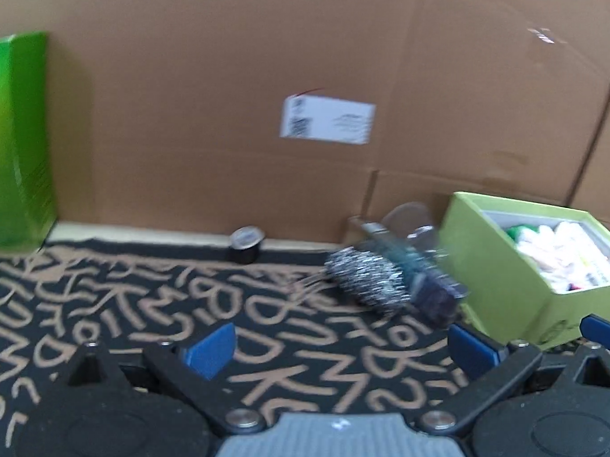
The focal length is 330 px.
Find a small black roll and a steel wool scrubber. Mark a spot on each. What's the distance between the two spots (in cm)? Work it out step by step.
Small black roll: pixel (245, 245), depth ≈ 30.5 cm
Steel wool scrubber: pixel (365, 277), depth ≈ 27.9 cm
Offset in the image plane ≈ 11.3 cm
Depth offset = 30.5 - 27.9 = 2.6 cm
Total distance = sqrt(offset in the image plane^2 + depth offset^2) = sqrt(11.3^2 + 2.6^2) = 11.6 cm
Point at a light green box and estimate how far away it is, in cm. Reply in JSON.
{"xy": [518, 309], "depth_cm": 25.0}
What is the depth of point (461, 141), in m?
0.340
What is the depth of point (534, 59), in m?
0.292
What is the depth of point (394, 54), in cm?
27.1
